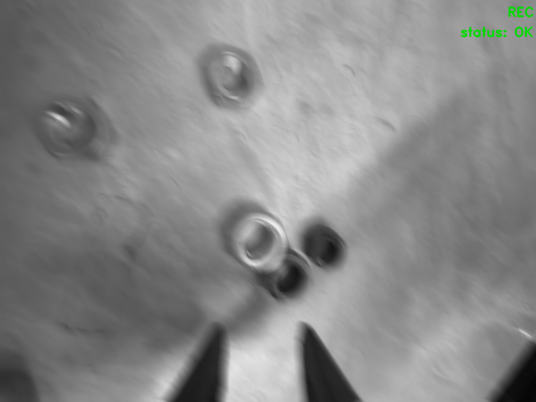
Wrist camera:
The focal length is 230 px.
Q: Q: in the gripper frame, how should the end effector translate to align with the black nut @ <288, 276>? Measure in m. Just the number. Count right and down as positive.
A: 0.014, -0.005
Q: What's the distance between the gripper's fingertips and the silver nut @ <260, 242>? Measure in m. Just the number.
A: 0.039
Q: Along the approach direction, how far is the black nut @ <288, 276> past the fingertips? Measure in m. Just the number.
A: 0.026
